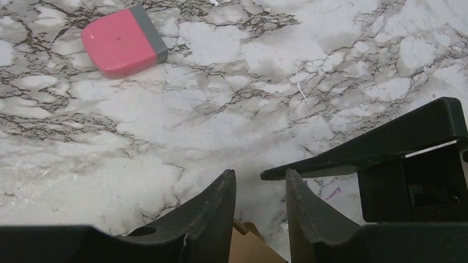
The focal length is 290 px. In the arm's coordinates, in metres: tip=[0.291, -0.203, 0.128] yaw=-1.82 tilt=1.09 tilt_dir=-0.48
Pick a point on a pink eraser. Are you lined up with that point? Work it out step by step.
Pink eraser: pixel (124, 45)
Going straight down, the gripper lands at: (211, 180)
Offset right in the image ~ -0.074 m
Offset up in the image ~ 0.099 m
Image right, in the arm's axes = (cos(yaw), sin(yaw)) = (cos(-1.82), sin(-1.82)) = (-0.247, -0.969)
Image up, in the arm's axes = (-sin(yaw), cos(yaw)) = (0.969, -0.247)
Move = offset right * image right + offset up * image up = -0.074 * (-0.247, -0.969) + 0.099 * (0.969, -0.247) = (0.114, 0.047) m
Goal = tip + move = (0.291, -0.203) + (0.114, 0.047) = (0.405, -0.156) m
Distance to move = sqrt(0.114**2 + 0.047**2) = 0.123 m
Lined up (within 0.02 m)? 0.123 >= 0.02, so no
